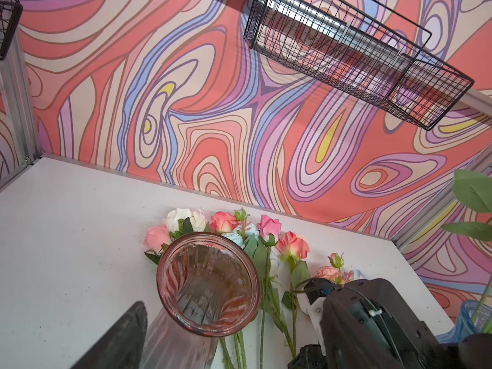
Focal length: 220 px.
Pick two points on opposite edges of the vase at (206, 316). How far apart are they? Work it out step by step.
Real size: about 6.9 cm
Edges: (163, 308), (247, 324)
Apparent size = sqrt((247 - 163)^2 + (324 - 308)^2) = 86 px
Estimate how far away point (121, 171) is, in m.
0.62
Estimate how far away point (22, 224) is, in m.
0.40
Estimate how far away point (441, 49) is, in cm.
50.2
